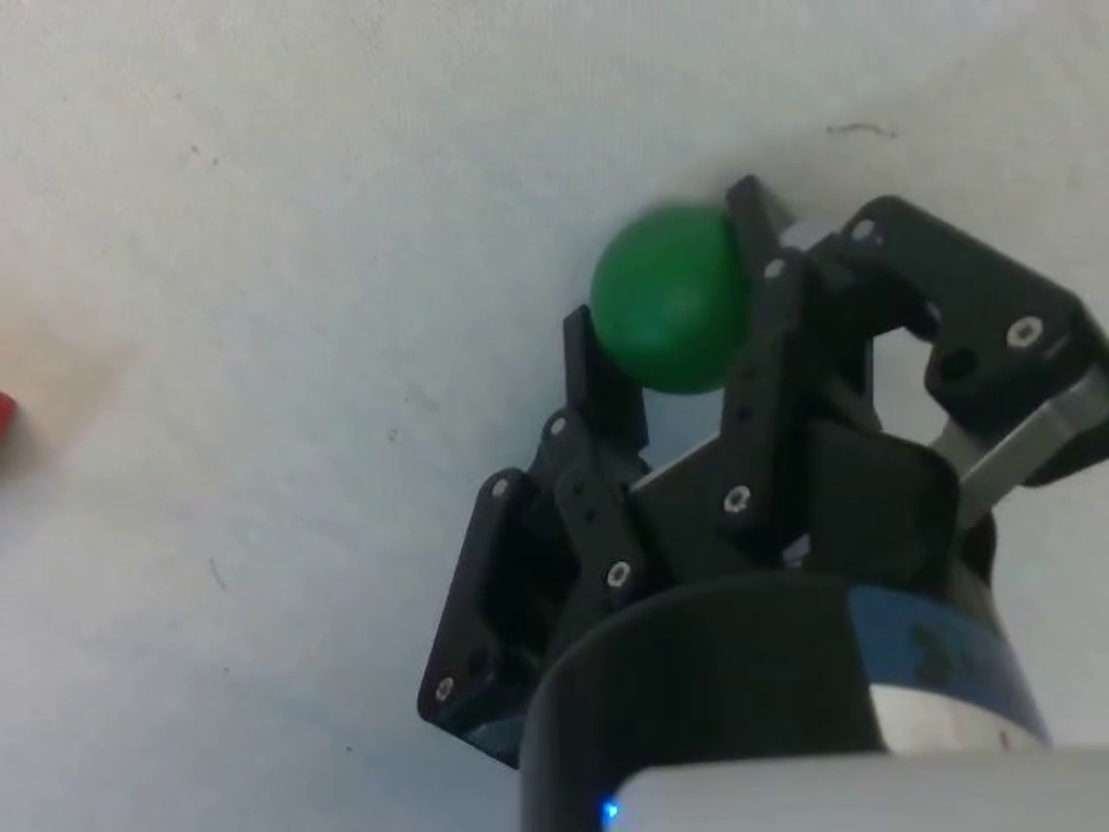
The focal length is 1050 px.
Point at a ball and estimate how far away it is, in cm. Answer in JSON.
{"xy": [671, 300], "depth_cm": 23.5}
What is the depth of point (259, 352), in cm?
28.0
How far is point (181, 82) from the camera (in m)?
0.23
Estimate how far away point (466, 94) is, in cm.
23.6
